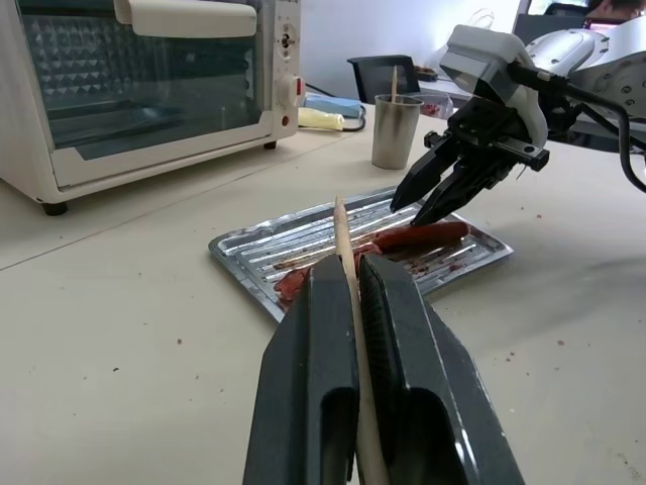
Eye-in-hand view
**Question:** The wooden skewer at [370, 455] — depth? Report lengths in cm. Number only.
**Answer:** 6.4

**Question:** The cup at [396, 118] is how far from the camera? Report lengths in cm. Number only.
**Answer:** 50.1

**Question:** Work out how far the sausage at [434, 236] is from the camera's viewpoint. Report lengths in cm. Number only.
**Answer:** 33.3

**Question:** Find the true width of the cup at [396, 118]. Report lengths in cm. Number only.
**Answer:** 5.2

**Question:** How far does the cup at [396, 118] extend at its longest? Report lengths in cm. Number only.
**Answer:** 10.1

